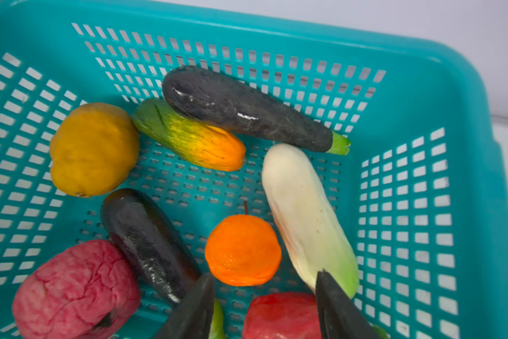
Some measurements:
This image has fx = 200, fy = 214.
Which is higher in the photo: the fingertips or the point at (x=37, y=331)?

The fingertips.

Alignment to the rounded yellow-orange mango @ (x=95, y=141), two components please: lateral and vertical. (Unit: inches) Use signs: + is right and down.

[-5.5, -1.3]

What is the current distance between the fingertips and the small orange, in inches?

2.1

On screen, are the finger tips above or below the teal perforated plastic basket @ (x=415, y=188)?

Below.

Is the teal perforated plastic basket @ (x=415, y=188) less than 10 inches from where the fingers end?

Yes.

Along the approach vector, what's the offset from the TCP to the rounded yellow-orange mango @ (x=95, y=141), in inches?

3.9

